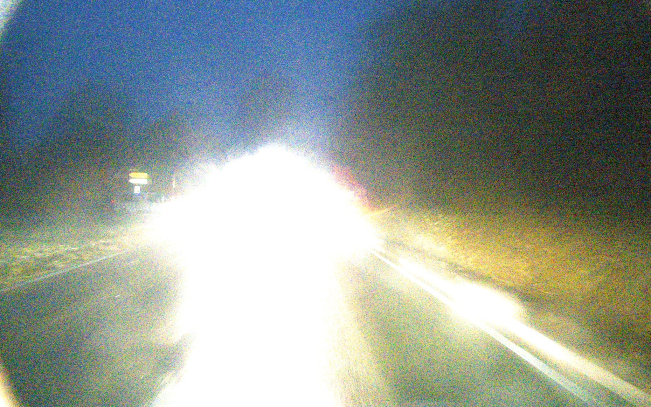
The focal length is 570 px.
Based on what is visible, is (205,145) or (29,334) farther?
(205,145)

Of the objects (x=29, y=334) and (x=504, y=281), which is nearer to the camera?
(x=29, y=334)

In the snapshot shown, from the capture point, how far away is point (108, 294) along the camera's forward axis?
8.84 m

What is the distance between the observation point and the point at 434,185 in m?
30.4

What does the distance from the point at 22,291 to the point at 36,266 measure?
2.73 m

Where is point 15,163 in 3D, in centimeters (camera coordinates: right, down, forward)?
(-1194, -146, 2192)

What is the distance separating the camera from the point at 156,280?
10380 millimetres

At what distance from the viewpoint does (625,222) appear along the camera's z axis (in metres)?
10.0

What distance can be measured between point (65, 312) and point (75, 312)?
12 cm

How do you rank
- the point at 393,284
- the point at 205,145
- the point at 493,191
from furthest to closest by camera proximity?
the point at 205,145 > the point at 493,191 > the point at 393,284

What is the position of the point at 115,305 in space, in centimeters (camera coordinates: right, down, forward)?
(-296, 138, 799)

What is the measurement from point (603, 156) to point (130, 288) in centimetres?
1190

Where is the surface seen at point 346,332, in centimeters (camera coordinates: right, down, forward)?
(26, 150, 694)

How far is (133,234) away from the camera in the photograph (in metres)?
20.7

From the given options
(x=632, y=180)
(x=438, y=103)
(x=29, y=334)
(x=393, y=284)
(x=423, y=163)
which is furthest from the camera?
(x=423, y=163)

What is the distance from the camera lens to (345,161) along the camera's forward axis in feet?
251

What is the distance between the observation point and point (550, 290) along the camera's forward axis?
934 cm

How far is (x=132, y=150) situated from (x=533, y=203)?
2351cm

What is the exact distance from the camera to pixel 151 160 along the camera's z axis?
105ft

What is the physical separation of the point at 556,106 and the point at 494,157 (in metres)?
4.28

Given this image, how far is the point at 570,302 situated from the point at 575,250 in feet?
6.71

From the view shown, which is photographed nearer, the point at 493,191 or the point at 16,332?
the point at 16,332

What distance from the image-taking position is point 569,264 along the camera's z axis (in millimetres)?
9726
